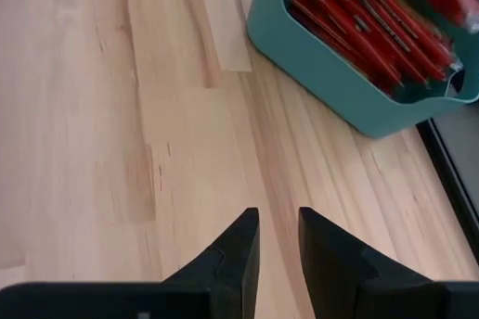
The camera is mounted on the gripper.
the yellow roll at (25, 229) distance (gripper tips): not visible
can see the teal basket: YES
